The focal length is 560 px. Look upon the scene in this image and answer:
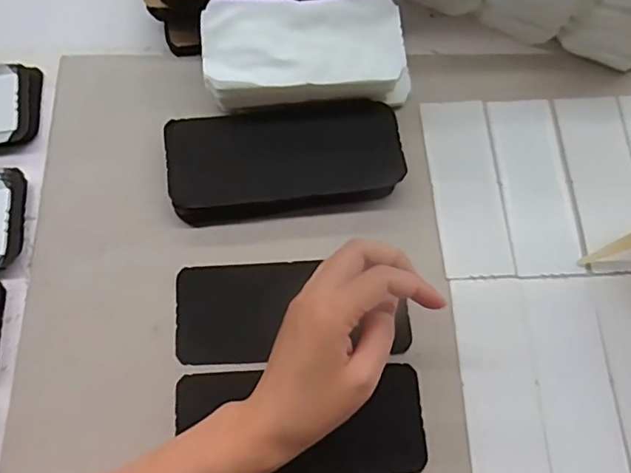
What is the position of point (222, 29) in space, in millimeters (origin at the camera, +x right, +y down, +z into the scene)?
(-68, -151, 403)

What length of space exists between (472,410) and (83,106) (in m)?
0.38

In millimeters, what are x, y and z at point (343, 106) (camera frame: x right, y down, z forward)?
(22, -102, 439)

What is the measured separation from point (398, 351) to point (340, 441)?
0.07m

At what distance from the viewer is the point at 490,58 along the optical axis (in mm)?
481

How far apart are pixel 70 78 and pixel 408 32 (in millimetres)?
289

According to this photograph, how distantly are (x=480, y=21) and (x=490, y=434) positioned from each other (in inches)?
13.22

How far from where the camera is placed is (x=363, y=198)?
1.422 feet

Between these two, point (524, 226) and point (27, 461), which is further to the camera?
point (524, 226)

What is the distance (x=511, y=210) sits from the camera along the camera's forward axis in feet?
1.42

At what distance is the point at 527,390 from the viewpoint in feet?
1.28

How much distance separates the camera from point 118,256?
1.347 ft

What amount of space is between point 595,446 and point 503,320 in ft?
0.33

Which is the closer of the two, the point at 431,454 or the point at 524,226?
the point at 431,454

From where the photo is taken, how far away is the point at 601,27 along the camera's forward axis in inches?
17.25

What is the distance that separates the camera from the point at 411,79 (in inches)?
18.17

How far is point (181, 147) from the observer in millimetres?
418

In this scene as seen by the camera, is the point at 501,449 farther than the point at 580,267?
No

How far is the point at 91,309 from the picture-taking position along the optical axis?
39.6cm

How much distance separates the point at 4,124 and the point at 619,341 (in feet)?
1.58

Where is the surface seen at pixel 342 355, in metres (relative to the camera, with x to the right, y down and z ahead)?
(0.015, 0.068, 0.321)
